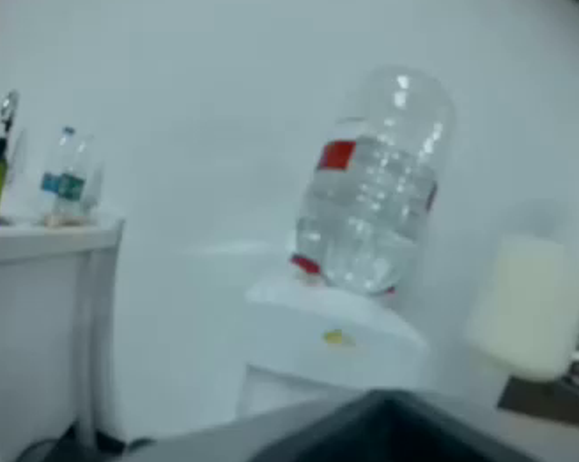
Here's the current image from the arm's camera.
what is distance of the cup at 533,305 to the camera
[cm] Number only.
11.0
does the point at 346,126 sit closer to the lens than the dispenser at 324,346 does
no
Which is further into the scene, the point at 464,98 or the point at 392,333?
point at 464,98
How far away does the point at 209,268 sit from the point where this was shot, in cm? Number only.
73.5
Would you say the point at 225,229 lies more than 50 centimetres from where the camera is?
yes
